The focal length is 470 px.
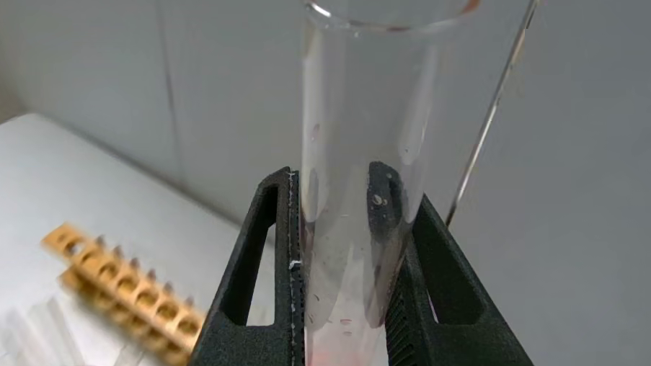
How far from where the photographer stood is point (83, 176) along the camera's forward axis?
0.76 metres

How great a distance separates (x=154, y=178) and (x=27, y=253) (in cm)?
22.3

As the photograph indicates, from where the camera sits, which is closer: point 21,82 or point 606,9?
point 606,9

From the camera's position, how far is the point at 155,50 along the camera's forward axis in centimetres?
59.2

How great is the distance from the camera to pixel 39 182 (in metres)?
0.73

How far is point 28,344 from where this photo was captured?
1.702 ft

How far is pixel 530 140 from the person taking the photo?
388mm

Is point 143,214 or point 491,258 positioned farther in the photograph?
point 143,214

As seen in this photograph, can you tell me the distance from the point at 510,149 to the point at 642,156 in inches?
3.56

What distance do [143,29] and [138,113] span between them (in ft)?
0.49

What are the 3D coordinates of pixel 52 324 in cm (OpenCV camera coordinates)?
(-33.1, 17.2, 54.2)

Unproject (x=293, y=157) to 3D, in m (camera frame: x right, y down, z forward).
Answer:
(-0.039, -0.030, 0.556)

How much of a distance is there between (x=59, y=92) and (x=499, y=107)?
72.7 cm

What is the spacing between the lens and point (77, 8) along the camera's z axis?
63.3 centimetres

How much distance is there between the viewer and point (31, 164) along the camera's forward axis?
30.24 inches

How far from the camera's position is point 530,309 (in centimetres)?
48.0

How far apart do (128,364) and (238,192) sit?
0.26m

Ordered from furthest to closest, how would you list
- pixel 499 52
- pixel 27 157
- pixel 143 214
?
1. pixel 27 157
2. pixel 143 214
3. pixel 499 52

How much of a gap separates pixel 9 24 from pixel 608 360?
37.55 inches

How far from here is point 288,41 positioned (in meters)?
0.47

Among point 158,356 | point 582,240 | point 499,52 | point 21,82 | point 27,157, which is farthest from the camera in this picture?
point 21,82

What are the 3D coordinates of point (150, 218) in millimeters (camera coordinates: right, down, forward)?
(-267, 54, 697)

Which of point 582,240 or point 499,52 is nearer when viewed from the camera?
point 499,52
